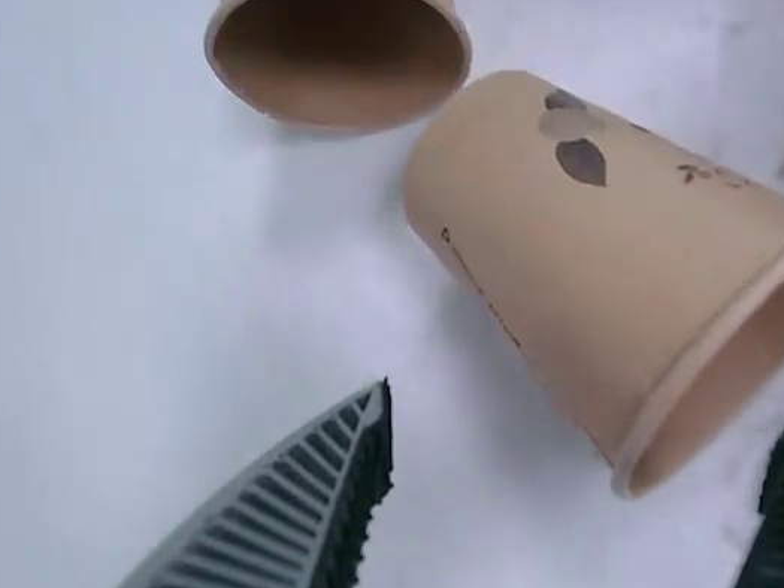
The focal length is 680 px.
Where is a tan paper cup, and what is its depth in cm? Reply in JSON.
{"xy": [336, 30], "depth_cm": 21.4}
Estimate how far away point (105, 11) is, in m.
0.27
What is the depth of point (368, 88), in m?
0.21
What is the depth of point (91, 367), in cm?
26.2
